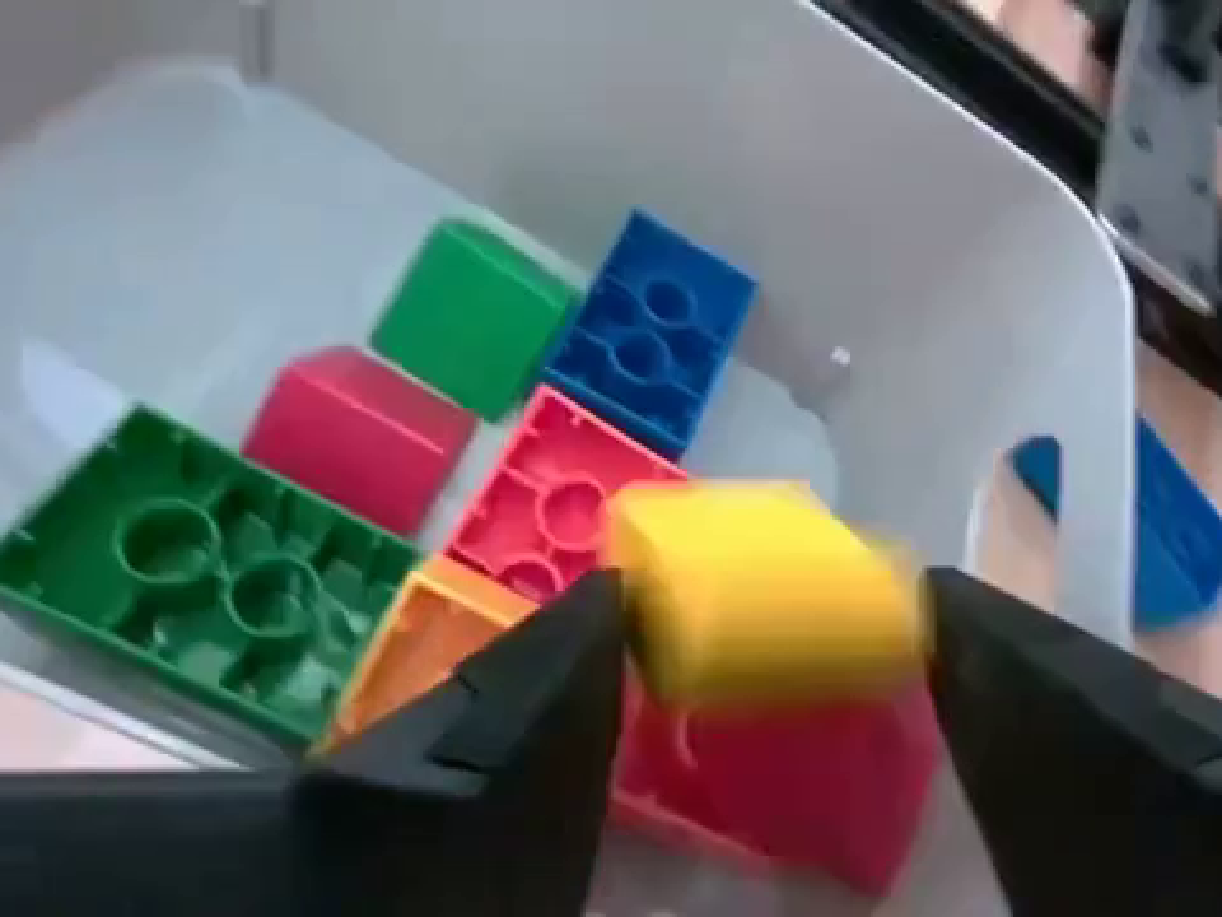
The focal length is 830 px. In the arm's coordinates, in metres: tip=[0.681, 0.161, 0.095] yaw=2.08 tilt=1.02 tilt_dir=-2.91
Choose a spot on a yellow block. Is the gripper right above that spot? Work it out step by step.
Yellow block: at (780, 610)
Spot straight below the gripper: (771, 610)
Error right in the image ~ -0.006 m
Error up in the image ~ -0.007 m
Image right, in the arm's axes = (cos(yaw), sin(yaw)) = (cos(2.08), sin(2.08)) = (-0.487, 0.873)
Image up, in the arm's axes = (-sin(yaw), cos(yaw)) = (-0.873, -0.487)
Move = error right * image right + error up * image up = -0.006 * (-0.487, 0.873) + (-0.007) * (-0.873, -0.487) = (0.009, -0.002) m
Goal = tip + move = (0.681, 0.161) + (0.009, -0.002) = (0.690, 0.159) m
Distance to move = sqrt(0.009**2 + (-0.002)**2) = 0.009 m
Lined up (within 0.02 m)? 0.009 < 0.02, so yes
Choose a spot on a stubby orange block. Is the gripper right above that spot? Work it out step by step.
Stubby orange block: at (451, 612)
Spot straight below the gripper: (771, 610)
Error right in the image ~ -0.038 m
Error up in the image ~ 0.003 m
Image right, in the arm's axes = (cos(yaw), sin(yaw)) = (cos(2.08), sin(2.08)) = (-0.487, 0.873)
Image up, in the arm's axes = (-sin(yaw), cos(yaw)) = (-0.873, -0.487)
Move = error right * image right + error up * image up = -0.038 * (-0.487, 0.873) + 0.003 * (-0.873, -0.487) = (0.016, -0.035) m
Goal = tip + move = (0.681, 0.161) + (0.016, -0.035) = (0.697, 0.126) m
Distance to move = sqrt(0.016**2 + (-0.035)**2) = 0.038 m
Lined up (within 0.02 m)? 0.038 >= 0.02, so no
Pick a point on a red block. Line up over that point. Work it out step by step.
Red block: at (362, 434)
Spot straight below the gripper: (771, 610)
Error right in the image ~ -0.057 m
Error up in the image ~ 0.038 m
Image right, in the arm's axes = (cos(yaw), sin(yaw)) = (cos(2.08), sin(2.08)) = (-0.487, 0.873)
Image up, in the arm's axes = (-sin(yaw), cos(yaw)) = (-0.873, -0.487)
Move = error right * image right + error up * image up = -0.057 * (-0.487, 0.873) + 0.038 * (-0.873, -0.487) = (-0.005, -0.068) m
Goal = tip + move = (0.681, 0.161) + (-0.005, -0.068) = (0.676, 0.093) m
Distance to move = sqrt((-0.005)**2 + (-0.068)**2) = 0.068 m
Already lined up (within 0.02 m)? 0.068 >= 0.02, so no
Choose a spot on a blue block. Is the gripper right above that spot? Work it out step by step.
Blue block: at (640, 355)
Spot straight below the gripper: (771, 610)
Error right in the image ~ -0.010 m
Error up in the image ~ 0.065 m
Image right, in the arm's axes = (cos(yaw), sin(yaw)) = (cos(2.08), sin(2.08)) = (-0.487, 0.873)
Image up, in the arm's axes = (-sin(yaw), cos(yaw)) = (-0.873, -0.487)
Move = error right * image right + error up * image up = -0.010 * (-0.487, 0.873) + 0.065 * (-0.873, -0.487) = (-0.052, -0.040) m
Goal = tip + move = (0.681, 0.161) + (-0.052, -0.040) = (0.629, 0.121) m
Distance to move = sqrt((-0.052)**2 + (-0.040)**2) = 0.066 m
Lined up (within 0.02 m)? 0.066 >= 0.02, so no
